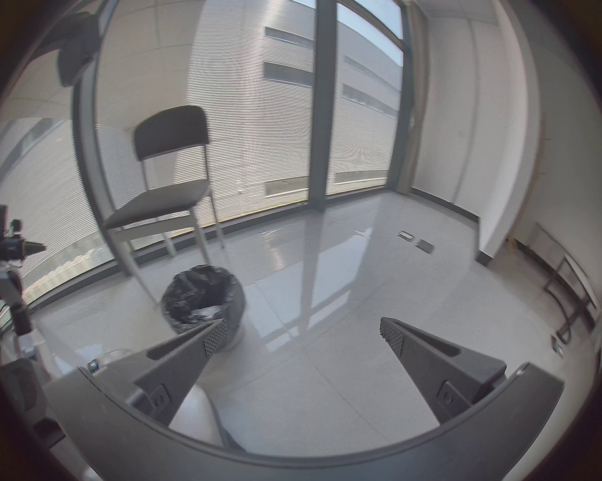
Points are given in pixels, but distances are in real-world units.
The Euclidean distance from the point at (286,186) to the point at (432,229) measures 1.379 meters.
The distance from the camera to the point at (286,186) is 1.289 meters.
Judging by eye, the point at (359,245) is 1.020 meters from the camera.
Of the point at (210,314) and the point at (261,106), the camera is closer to the point at (210,314).
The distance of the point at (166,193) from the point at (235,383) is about 0.735 meters.
